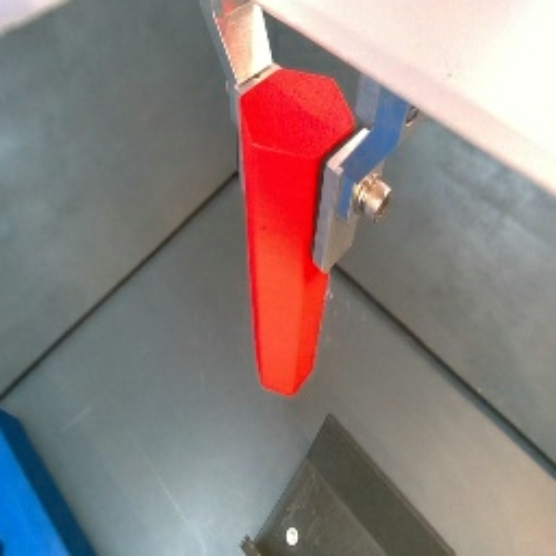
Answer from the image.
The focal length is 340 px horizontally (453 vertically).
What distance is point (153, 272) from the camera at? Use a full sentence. In this image, the depth of point (153, 272) is roughly 40.0 cm.
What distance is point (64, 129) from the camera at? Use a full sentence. In this image, the depth of point (64, 129) is roughly 34.7 cm.
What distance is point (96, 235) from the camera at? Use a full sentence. In this image, the depth of point (96, 235) is roughly 37.0 cm.
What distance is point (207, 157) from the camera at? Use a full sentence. In this image, the depth of point (207, 157) is roughly 43.5 cm.
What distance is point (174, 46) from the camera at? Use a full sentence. In this image, the depth of point (174, 46) is roughly 40.2 cm.
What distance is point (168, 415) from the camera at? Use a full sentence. In this image, the depth of point (168, 415) is roughly 33.0 cm.
